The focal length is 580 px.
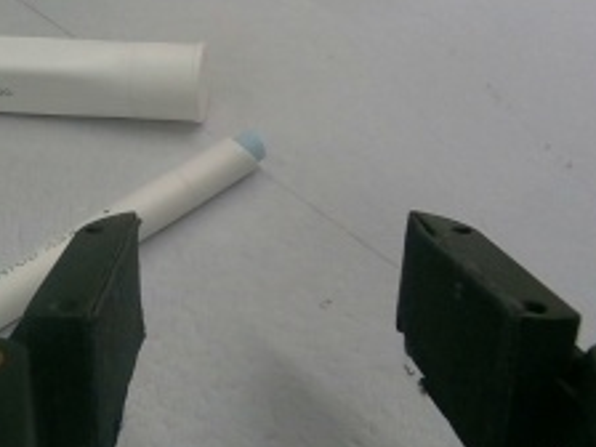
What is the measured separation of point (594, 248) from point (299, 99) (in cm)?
10.0

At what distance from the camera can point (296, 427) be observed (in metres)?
0.131

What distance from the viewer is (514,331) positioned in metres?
0.072

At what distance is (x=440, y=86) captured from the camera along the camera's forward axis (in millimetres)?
213

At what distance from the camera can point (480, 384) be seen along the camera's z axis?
0.258 feet

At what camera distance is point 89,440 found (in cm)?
6.8

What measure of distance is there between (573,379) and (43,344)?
63mm

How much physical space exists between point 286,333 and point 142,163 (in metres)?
0.072

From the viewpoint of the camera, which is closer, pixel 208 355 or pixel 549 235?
pixel 208 355

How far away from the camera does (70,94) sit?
0.568 ft

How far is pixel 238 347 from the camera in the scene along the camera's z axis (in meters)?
0.141

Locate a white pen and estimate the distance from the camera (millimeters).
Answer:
(17, 272), 133 millimeters

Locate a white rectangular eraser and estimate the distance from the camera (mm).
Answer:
[67, 75], 170 mm

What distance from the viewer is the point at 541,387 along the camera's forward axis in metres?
0.074

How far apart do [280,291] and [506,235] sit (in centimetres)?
6.8

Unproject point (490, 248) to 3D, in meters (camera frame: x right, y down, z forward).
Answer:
(0.028, 0.004, 0.088)

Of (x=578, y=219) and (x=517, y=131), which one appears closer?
(x=578, y=219)

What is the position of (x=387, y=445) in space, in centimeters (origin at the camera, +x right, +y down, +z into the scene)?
(1.9, 4.9, 13.2)
